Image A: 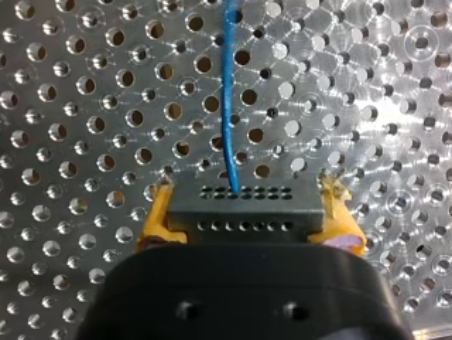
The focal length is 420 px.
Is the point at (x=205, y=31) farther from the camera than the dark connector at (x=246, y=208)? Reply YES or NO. YES
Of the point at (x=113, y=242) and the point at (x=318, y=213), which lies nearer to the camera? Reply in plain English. Between the point at (x=113, y=242) and the point at (x=318, y=213), the one that comes first in depth is the point at (x=318, y=213).
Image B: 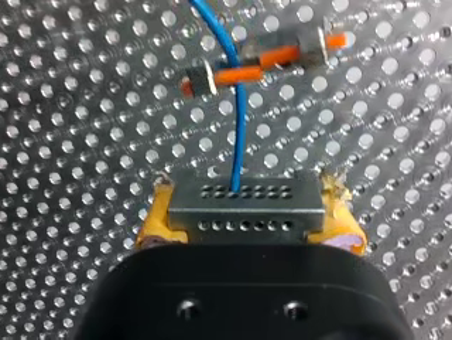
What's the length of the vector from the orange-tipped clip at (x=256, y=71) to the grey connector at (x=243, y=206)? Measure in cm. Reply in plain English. Going straight from the orange-tipped clip at (x=256, y=71) to the grey connector at (x=243, y=206) covers 3.8 centimeters.
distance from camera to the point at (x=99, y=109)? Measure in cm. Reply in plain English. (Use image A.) The range from the camera to the point at (x=99, y=109) is 22.1 centimeters.
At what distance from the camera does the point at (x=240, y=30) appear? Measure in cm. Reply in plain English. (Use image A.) The point at (x=240, y=30) appears at a camera distance of 21.3 centimeters.
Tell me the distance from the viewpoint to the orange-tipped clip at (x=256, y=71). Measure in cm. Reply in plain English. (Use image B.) The camera sees the orange-tipped clip at (x=256, y=71) at a depth of 10.0 centimeters.
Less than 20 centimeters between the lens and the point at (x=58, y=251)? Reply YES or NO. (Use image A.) NO
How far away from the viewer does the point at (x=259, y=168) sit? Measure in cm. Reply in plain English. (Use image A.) Seen from the camera, the point at (x=259, y=168) lies at a depth of 22.6 centimeters.
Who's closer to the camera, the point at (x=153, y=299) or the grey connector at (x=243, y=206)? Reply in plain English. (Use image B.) Looking at the point at (x=153, y=299) and the grey connector at (x=243, y=206), what sits nearer the lens is the point at (x=153, y=299).
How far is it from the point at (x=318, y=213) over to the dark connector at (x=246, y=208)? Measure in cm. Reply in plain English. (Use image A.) The segment joining the point at (x=318, y=213) and the dark connector at (x=246, y=208) has a length of 2.0 centimeters.
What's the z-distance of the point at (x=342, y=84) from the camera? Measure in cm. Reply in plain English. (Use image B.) The point at (x=342, y=84) has a depth from the camera of 25.1 centimeters.
